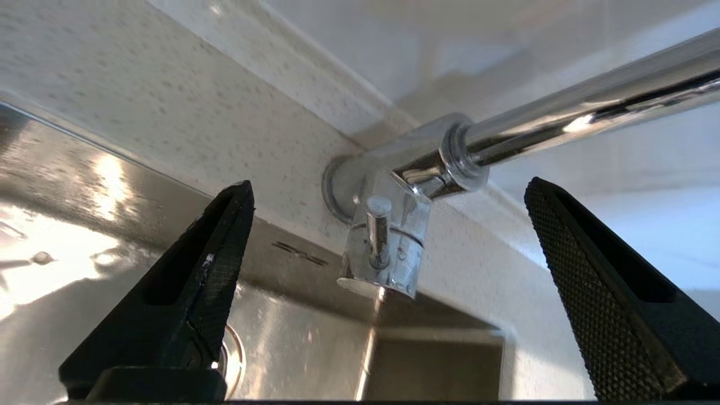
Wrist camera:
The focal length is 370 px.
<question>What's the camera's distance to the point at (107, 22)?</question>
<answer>Looks like 7.5in.</answer>
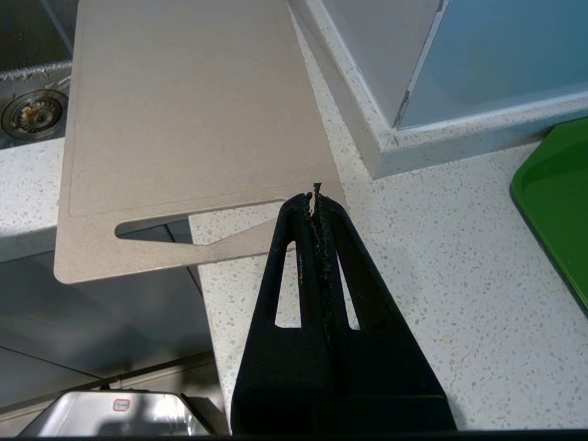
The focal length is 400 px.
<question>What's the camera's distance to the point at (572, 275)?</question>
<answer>Looks like 12.7in.</answer>
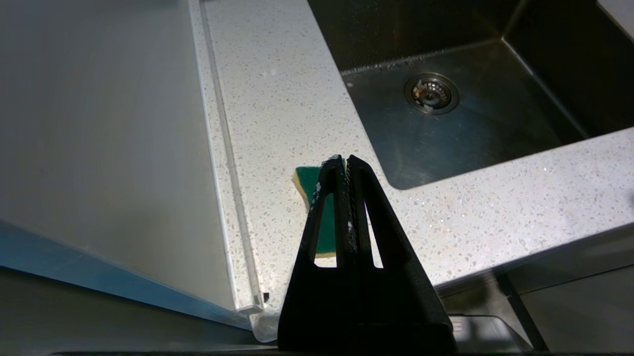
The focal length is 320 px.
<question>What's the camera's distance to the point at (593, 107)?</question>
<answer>Looks like 22.7in.</answer>
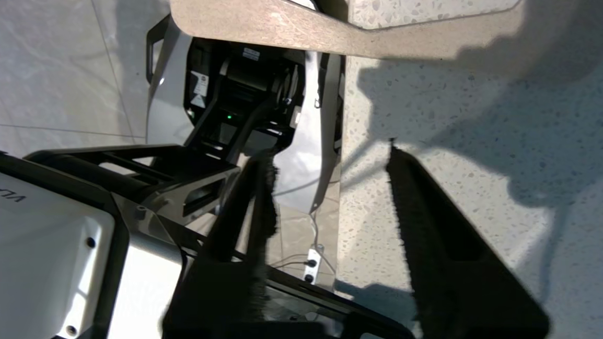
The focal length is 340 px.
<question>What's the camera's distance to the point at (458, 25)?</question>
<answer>Looks like 7.2in.</answer>
